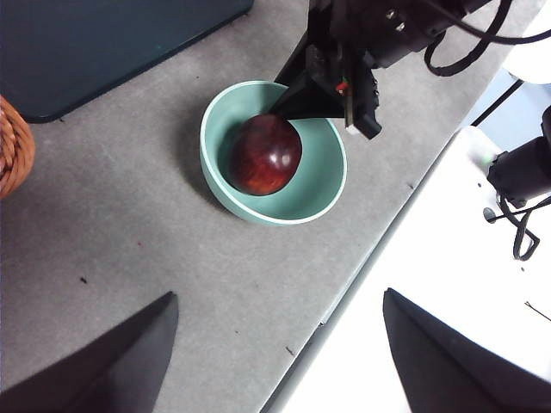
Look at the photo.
The remaining forward travel before the fingers are even with the teal bowl at (318, 185) is 207 mm.
To center on the teal bowl at (318, 185), the arm must translate right.
